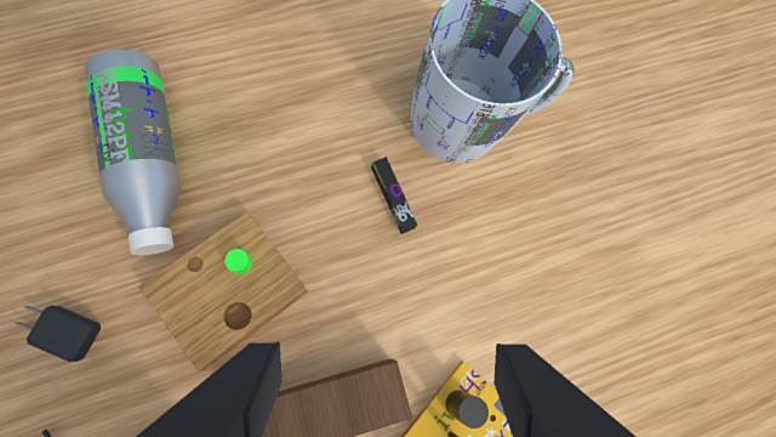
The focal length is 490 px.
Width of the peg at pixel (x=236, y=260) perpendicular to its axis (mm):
17
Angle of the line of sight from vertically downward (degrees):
15
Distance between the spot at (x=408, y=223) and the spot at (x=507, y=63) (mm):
159
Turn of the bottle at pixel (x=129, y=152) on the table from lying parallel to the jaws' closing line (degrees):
75
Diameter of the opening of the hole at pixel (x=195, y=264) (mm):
12
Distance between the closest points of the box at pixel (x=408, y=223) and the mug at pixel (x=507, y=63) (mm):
35
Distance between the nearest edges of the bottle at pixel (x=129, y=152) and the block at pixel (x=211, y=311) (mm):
10
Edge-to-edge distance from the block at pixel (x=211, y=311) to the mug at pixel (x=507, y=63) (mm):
156
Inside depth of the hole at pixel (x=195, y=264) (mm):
5
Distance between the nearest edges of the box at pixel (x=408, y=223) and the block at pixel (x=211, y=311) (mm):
92
